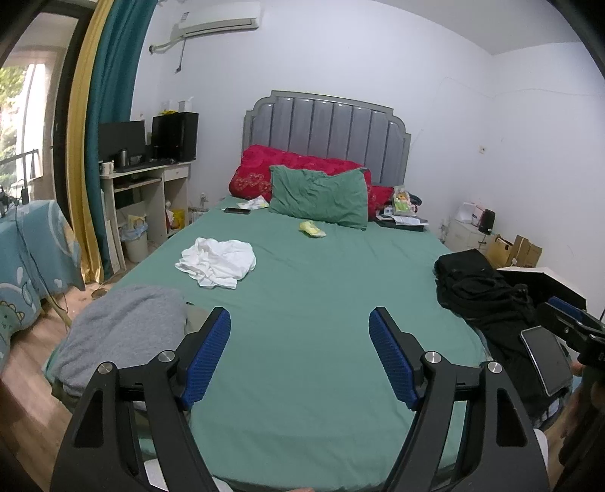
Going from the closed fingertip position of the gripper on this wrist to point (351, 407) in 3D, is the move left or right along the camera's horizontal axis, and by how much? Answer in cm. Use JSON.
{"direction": "right", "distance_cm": 9.5}

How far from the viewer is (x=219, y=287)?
25.71 inches

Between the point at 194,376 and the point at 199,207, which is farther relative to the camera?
the point at 199,207

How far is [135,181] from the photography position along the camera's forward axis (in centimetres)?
133.1

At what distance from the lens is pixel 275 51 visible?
1446mm

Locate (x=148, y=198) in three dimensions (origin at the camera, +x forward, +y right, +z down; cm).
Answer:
(157.9, -122.5, -40.4)

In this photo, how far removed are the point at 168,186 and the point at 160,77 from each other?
1151 millimetres

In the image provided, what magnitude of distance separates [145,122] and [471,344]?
260.3 cm

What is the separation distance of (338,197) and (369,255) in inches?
17.67

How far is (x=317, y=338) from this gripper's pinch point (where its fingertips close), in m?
0.423

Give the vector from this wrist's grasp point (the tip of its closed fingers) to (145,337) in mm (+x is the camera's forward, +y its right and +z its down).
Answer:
(164, -247, 109)

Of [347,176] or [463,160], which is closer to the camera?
[347,176]

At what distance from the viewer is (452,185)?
6.176ft

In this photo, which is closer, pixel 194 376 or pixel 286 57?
pixel 194 376

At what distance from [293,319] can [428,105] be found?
2.139m

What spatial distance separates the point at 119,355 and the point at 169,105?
2.074 metres

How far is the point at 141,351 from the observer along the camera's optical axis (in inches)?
10.59

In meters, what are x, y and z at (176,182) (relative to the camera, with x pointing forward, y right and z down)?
(1.763, -1.062, -0.568)

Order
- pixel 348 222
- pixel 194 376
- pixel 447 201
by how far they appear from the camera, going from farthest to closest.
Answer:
pixel 447 201
pixel 348 222
pixel 194 376

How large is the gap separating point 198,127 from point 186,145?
0.275 meters

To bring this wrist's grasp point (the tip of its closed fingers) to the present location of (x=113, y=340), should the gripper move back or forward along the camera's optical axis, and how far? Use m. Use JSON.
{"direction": "forward", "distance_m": 0.140}

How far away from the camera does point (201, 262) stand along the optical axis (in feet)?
2.336

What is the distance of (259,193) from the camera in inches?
59.15

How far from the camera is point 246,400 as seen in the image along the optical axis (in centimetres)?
34.6

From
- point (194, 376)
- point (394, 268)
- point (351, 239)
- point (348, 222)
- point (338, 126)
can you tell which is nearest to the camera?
point (194, 376)

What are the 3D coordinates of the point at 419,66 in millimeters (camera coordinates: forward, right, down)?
(1419, 1090, -1646)

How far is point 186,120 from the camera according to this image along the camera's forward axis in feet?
4.884
